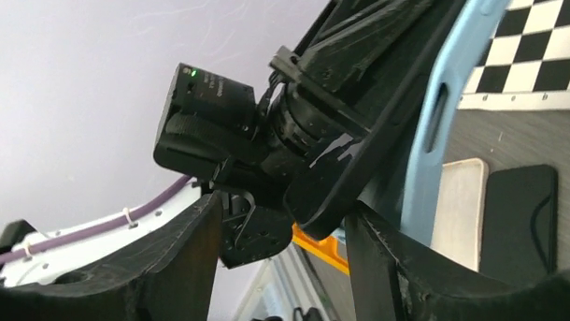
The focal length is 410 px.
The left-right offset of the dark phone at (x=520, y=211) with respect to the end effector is 23.1 centimetres to the right.
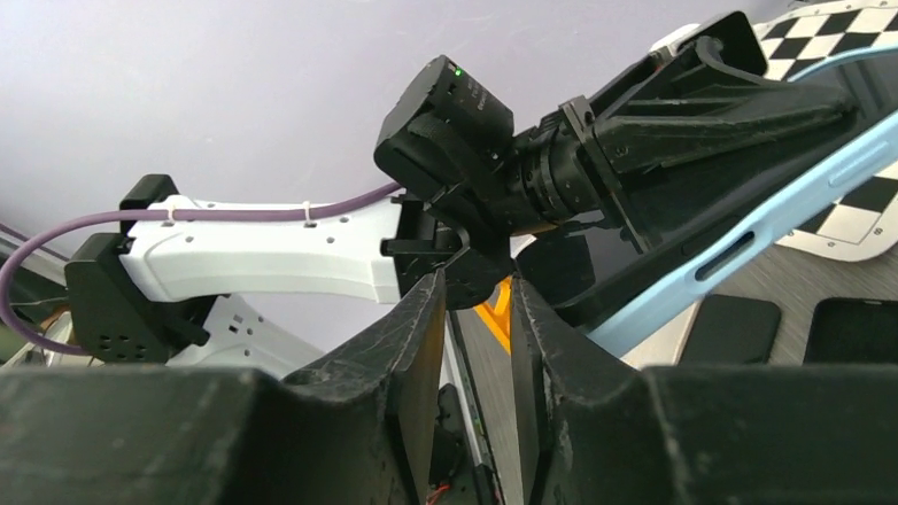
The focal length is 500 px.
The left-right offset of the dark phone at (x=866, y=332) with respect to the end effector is 29.9 centimetres to the right.
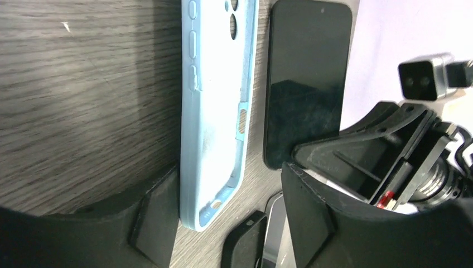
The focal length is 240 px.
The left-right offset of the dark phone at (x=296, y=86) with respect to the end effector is 5.8 centimetres to the right.
